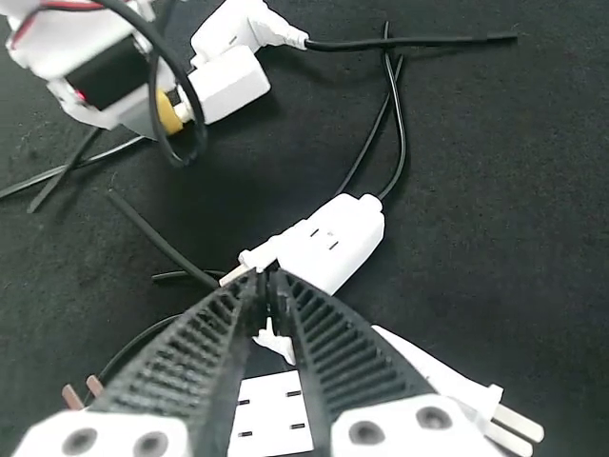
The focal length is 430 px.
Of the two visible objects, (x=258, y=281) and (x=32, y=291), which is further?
(x=32, y=291)

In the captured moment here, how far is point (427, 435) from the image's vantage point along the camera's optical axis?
0.074m

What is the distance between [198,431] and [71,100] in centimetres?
16.1

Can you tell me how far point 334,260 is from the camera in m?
0.192

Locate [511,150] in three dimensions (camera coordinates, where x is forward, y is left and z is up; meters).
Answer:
(0.226, -0.111, 0.037)

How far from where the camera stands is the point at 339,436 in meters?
0.074

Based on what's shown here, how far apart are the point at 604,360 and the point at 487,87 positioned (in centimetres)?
15.0

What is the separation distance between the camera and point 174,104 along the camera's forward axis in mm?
266

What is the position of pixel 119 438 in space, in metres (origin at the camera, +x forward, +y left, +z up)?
(0.073, 0.030, -0.036)

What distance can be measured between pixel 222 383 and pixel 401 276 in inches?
5.21

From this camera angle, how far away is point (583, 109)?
231 millimetres

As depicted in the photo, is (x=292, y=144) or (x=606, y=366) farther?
(x=292, y=144)

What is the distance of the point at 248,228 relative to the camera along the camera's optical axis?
0.228 m

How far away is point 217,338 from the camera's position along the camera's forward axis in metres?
0.102

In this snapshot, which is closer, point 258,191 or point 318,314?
point 318,314

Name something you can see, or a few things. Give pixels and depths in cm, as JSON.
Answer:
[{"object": "loose plug", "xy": [447, 382], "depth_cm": 16.5}, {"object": "white outlet socket", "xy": [328, 239], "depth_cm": 19.8}]

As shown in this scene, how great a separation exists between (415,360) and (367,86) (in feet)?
0.524

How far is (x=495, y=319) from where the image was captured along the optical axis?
7.61 inches
